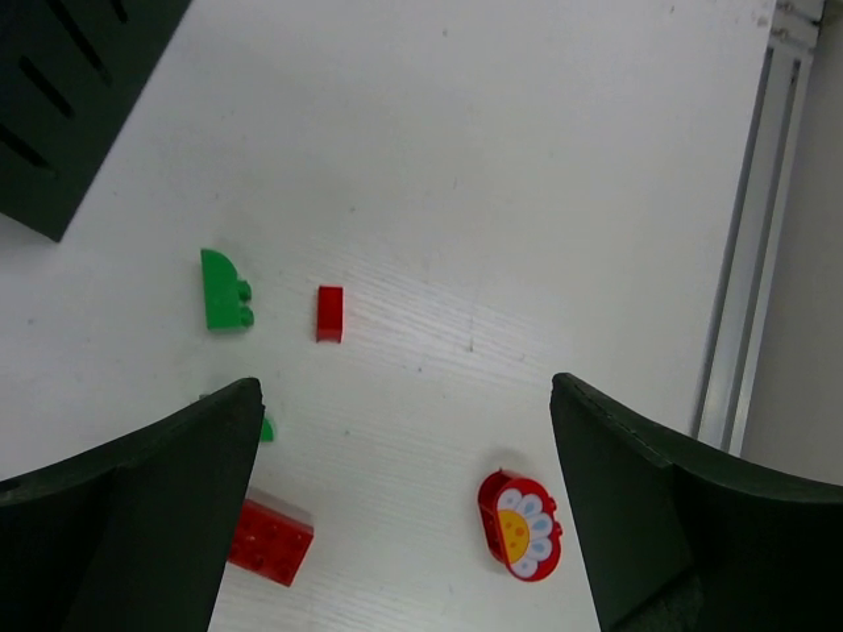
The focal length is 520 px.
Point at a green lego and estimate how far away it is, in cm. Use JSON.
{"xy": [227, 290], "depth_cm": 29.9}
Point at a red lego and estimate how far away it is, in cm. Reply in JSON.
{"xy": [270, 543], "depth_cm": 29.7}
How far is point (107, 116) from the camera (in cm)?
30.4
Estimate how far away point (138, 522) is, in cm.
8.5
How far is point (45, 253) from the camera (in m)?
0.310
